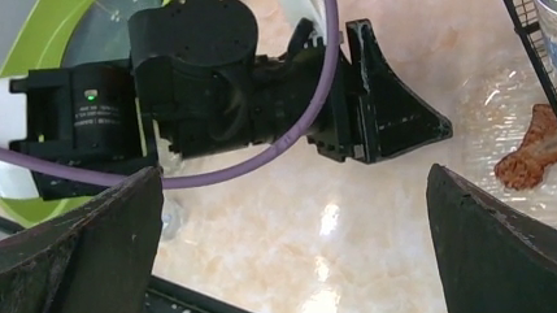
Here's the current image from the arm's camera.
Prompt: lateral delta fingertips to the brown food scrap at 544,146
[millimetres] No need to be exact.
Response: right by 180 mm

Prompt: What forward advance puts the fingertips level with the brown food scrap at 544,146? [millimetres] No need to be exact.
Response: approx. 140 mm

